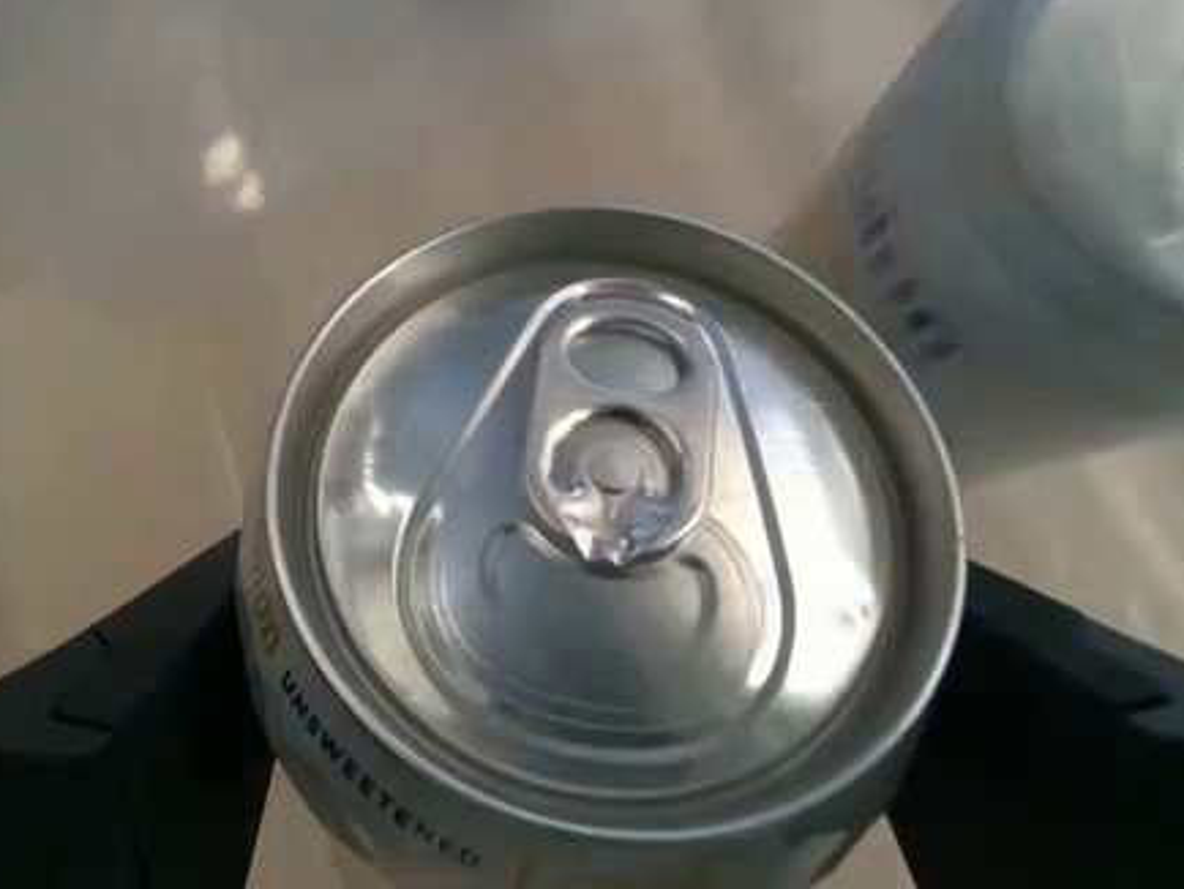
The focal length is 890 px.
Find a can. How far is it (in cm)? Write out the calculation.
Location: (604, 565)
Endpoints: (244, 548), (961, 548)
Size in pixels = 961 − 244 = 717 px
Physical size ≈ 6.1 cm
Depth = focal length × physical size / size in pixels = 890 × 6.1 / 717 = 7.6 cm
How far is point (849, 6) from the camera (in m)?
0.239
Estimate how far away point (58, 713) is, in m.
0.061
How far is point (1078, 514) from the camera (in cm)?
19.5
